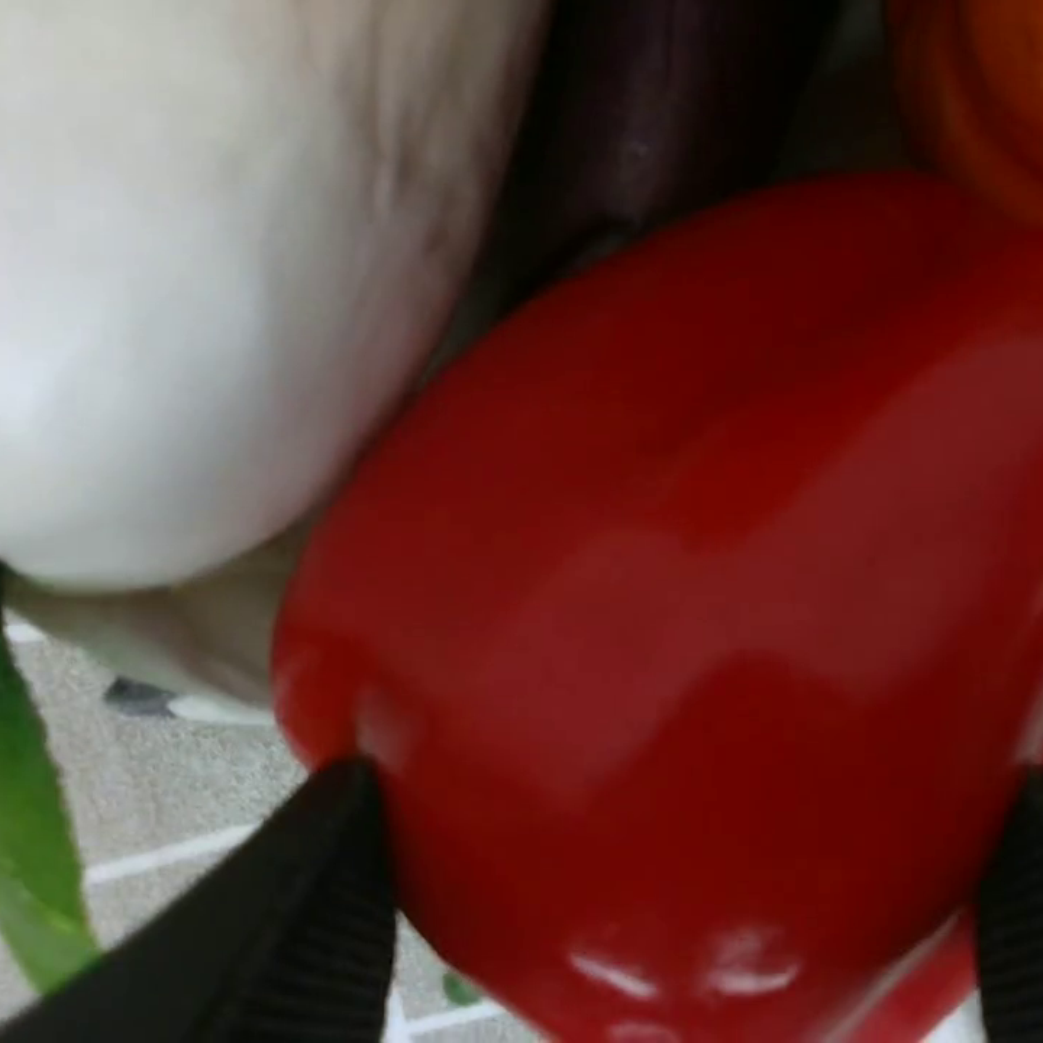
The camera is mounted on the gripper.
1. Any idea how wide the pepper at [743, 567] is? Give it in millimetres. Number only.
62
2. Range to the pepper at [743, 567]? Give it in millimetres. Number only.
100
